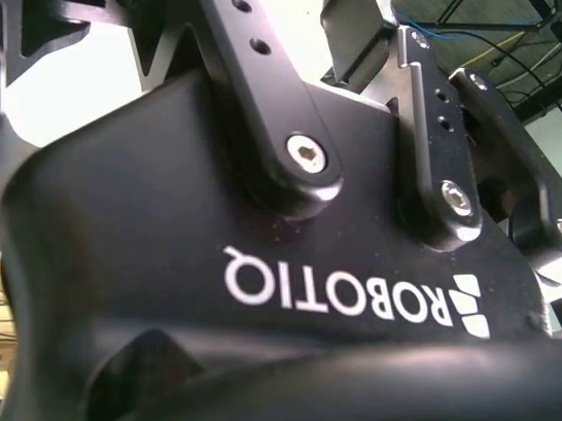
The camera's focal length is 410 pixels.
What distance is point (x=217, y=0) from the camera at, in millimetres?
88
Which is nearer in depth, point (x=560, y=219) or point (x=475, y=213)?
point (x=475, y=213)
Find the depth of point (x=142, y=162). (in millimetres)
68
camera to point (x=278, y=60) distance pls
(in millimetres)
87
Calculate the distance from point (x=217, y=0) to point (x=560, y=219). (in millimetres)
106
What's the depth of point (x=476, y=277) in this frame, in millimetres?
90
